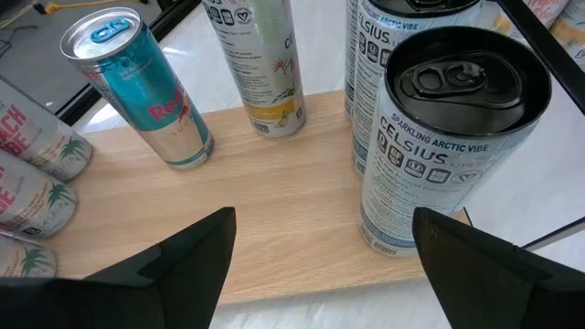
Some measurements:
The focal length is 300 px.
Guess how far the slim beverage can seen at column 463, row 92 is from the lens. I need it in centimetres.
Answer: Roughly 10.3 cm from the viewpoint.
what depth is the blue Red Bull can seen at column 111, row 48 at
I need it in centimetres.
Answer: It's 18.0 cm away.
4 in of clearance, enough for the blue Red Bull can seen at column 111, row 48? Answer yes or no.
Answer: yes
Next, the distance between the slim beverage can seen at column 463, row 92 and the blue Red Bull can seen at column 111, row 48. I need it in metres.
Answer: Around 0.194 m, point to point.
